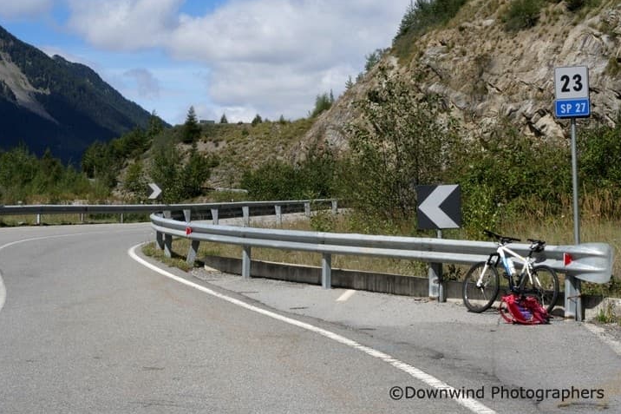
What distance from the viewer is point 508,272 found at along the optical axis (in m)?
9.43

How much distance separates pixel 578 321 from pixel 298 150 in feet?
196

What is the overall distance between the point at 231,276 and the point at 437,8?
48.3 meters

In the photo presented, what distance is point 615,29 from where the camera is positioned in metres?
36.4

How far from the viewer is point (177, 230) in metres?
16.2

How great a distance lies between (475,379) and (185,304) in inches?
206

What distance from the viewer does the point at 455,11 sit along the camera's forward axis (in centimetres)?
5484

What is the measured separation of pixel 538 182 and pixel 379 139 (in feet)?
13.7

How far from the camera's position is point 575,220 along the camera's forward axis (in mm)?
9844

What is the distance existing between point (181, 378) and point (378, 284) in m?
5.47

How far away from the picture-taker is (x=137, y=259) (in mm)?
17219

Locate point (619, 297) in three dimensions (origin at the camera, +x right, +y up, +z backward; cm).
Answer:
(359, -105, -931)

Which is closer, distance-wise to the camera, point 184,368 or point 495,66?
point 184,368

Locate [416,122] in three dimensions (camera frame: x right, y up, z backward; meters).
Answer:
(2.42, 1.91, -18.26)

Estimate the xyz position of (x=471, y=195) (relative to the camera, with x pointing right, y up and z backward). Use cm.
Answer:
(328, 23, -1637)

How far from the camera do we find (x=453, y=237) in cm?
1523

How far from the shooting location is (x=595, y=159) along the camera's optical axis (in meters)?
19.1

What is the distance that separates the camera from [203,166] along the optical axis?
67061mm

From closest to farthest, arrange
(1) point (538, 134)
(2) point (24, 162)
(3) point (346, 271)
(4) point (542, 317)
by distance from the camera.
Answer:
1. (4) point (542, 317)
2. (3) point (346, 271)
3. (1) point (538, 134)
4. (2) point (24, 162)

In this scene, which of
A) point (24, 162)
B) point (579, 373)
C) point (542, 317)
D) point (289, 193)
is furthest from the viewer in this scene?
point (24, 162)

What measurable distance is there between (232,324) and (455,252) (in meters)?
3.09

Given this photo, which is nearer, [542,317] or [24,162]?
[542,317]

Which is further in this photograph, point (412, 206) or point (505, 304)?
point (412, 206)
